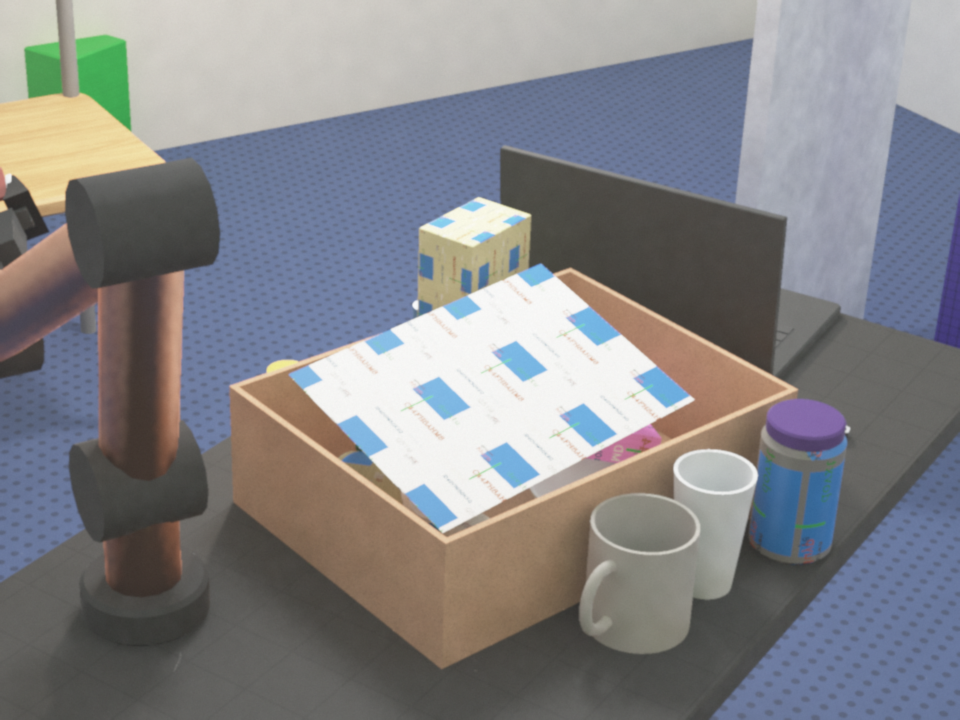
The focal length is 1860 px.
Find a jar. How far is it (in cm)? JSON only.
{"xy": [798, 481], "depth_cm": 156.8}
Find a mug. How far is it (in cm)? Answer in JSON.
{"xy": [636, 582], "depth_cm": 146.5}
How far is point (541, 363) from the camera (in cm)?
166.3
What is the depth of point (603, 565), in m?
1.457
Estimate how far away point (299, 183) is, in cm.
404.9
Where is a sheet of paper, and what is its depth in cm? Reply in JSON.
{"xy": [490, 394], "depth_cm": 162.2}
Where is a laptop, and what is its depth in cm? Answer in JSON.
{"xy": [669, 254], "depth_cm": 185.6}
